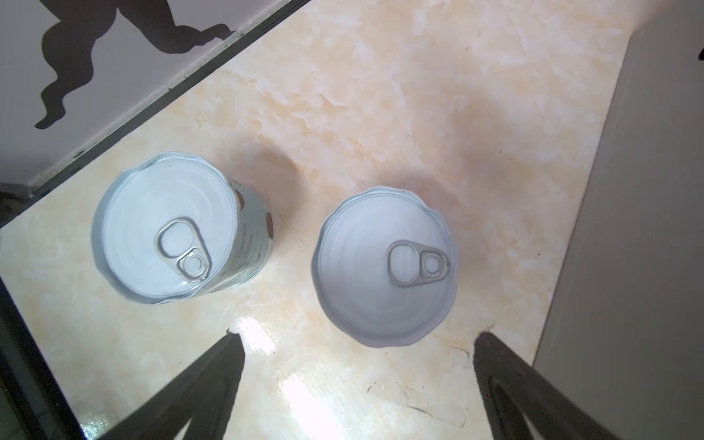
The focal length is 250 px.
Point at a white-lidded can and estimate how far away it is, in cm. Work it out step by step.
Location: (182, 233)
Endpoints: (162, 153), (196, 294)
Size in the image = sqrt((196 - 162)^2 + (294 - 153)^2) = 145 px
True size ≈ 7.5 cm
Distance = focal length * true size / size in the image = 250 * 7.5 / 145 = 12.9 cm
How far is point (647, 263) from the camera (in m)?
0.133
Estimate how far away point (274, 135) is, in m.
0.200
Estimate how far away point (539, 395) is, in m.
0.064
